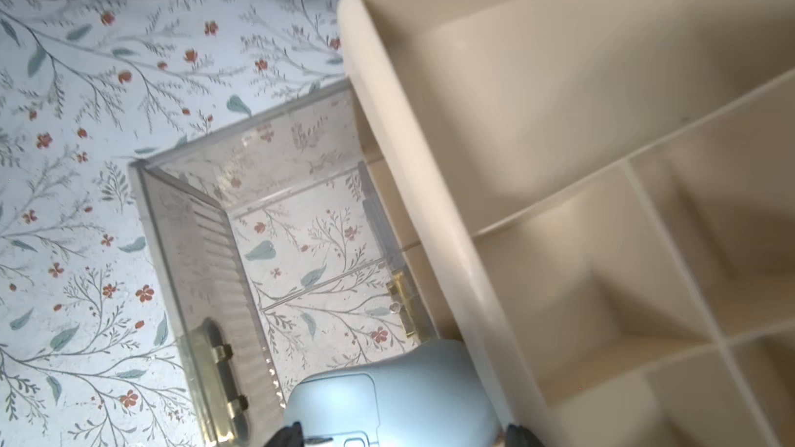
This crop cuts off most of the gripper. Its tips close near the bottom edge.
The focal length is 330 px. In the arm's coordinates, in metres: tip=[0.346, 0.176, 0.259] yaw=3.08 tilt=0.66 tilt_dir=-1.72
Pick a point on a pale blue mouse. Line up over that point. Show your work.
Pale blue mouse: at (409, 393)
Going straight down, the gripper lands at: (402, 407)
Error right in the picture ≈ 0.004 m
Error up in the picture ≈ 0.006 m
Picture right, in the arm's axes = (cos(yaw), sin(yaw)) = (cos(3.08), sin(3.08)) = (-0.998, 0.062)
Picture up, in the arm's axes = (-sin(yaw), cos(yaw)) = (-0.062, -0.998)
Move = error right * picture right + error up * picture up = 0.004 * (-0.998, 0.062) + 0.006 * (-0.062, -0.998) = (-0.004, -0.006) m
New position = tip + move = (0.346, 0.176) + (-0.004, -0.006) = (0.342, 0.170) m
Length of the move = sqrt((-0.004)^2 + (-0.006)^2) = 0.007 m
Lined up to begin with (within 0.02 m)? 0.007 < 0.02, so yes
